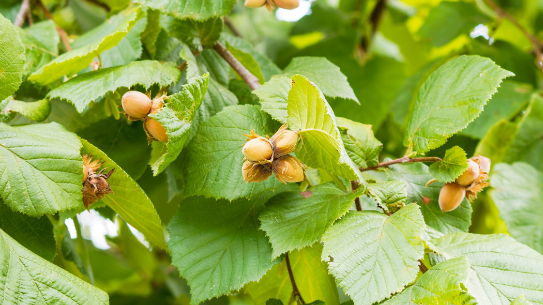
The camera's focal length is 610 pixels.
[request] open gripper how much for the cluster of hazelnuts at (272,157)? Give it in inches.
[reply] Around 1.2 inches across.
[request] Straight-line distance, the brown branch at (402,161) to the green leaf at (115,80)? Give it in inches.
[reply] Around 7.4 inches, point to point.
[request] Which is farther from the spot the photo was taken from, the brown branch at (402,161) or the ripening hazelnut at (288,169)?
[reply] I'd go with the brown branch.
